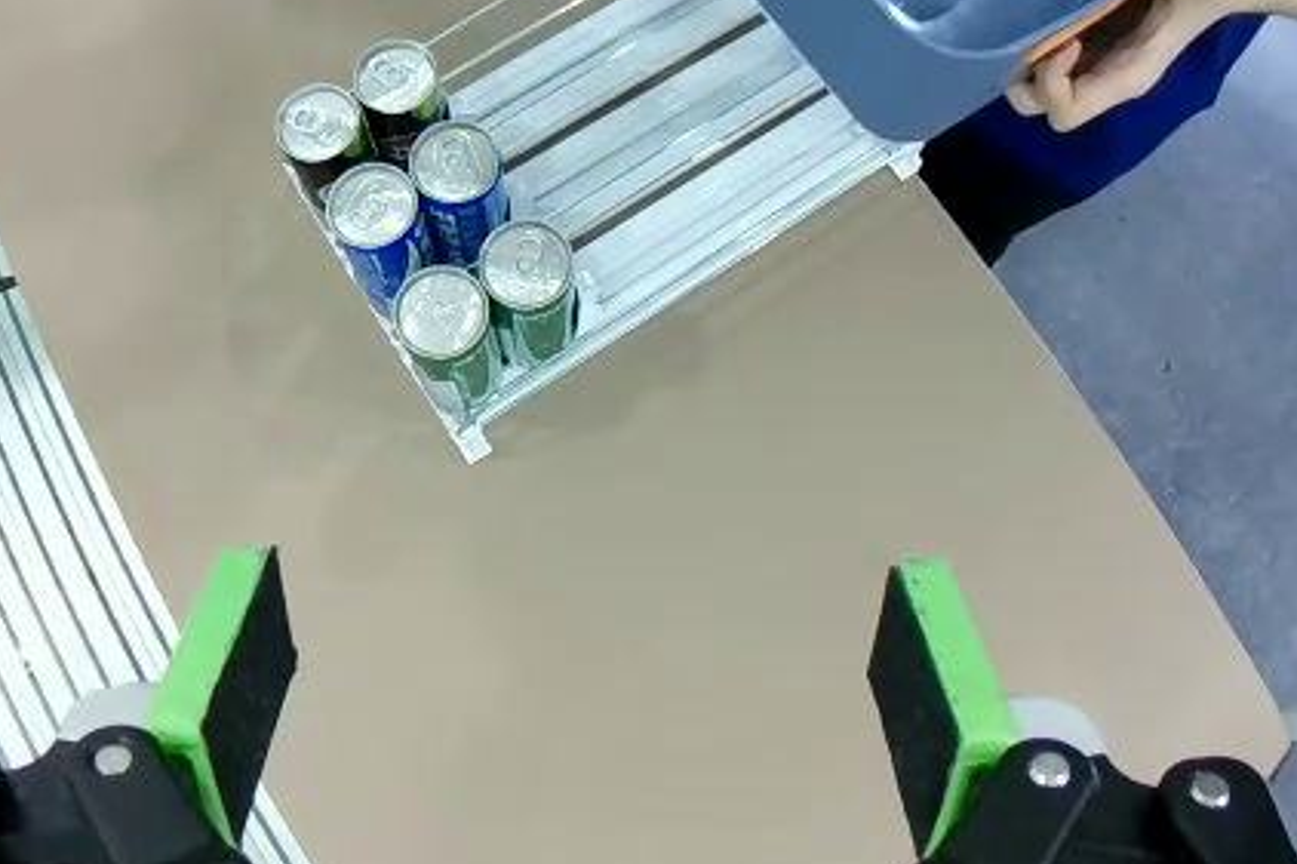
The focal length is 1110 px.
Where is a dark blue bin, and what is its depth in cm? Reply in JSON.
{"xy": [917, 44], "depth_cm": 42.7}
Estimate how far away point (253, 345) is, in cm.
73.1
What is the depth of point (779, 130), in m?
0.77
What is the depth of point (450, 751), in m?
0.64
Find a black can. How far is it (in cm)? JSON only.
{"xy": [324, 130], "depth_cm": 64.4}
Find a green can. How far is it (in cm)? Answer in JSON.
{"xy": [437, 309], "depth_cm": 58.9}
